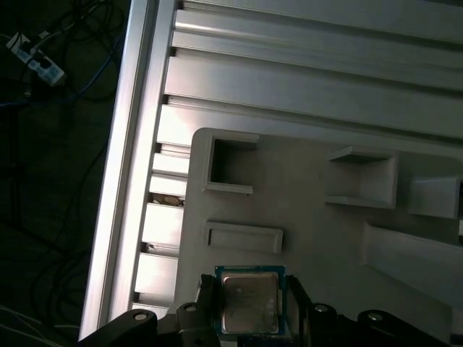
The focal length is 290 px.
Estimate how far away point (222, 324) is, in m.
0.14
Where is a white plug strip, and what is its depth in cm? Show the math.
Pixel: (52, 75)
Opposite edges: (29, 68), (43, 53)
Size in the image = sqrt((43 - 29)^2 + (68 - 53)^2) = 21 px
Physical size: about 7.7 cm
Distance = focal length * physical size / size in the image = 290 * 7.7 / 21 = 106.3 cm
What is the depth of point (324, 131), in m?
0.23
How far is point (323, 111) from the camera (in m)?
0.23
